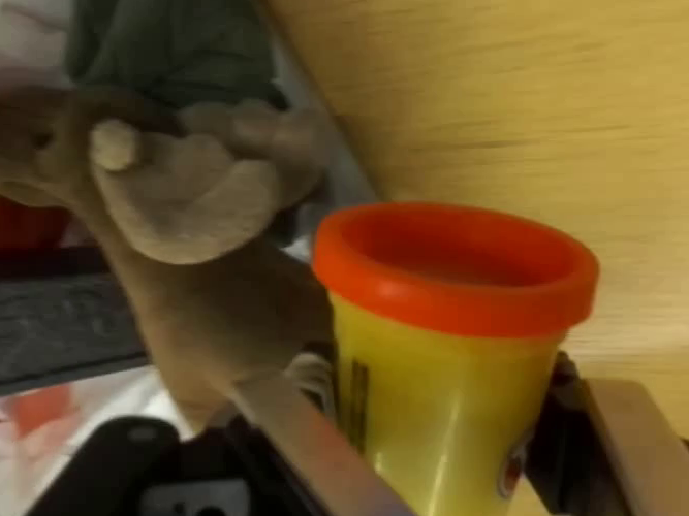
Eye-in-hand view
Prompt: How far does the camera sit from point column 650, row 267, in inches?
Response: Around 11.1in.

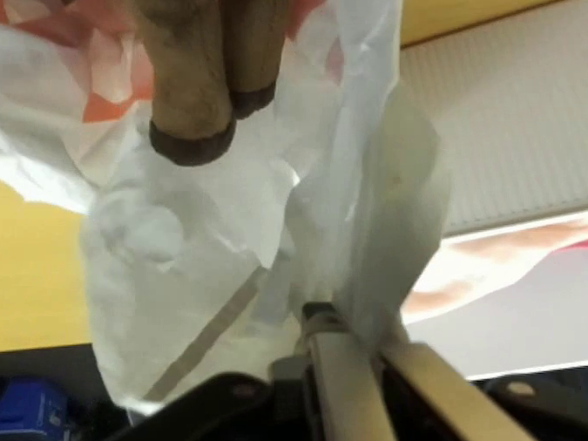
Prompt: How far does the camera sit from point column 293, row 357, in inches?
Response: Around 5.4in.

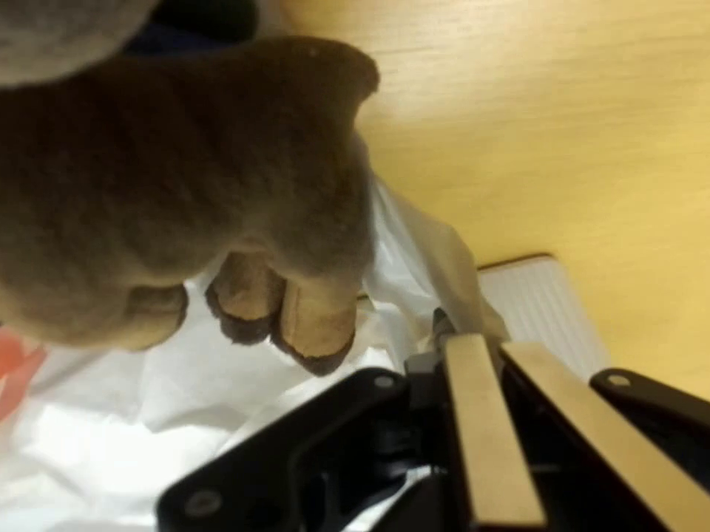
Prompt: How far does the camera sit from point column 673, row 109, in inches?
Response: Around 9.8in.

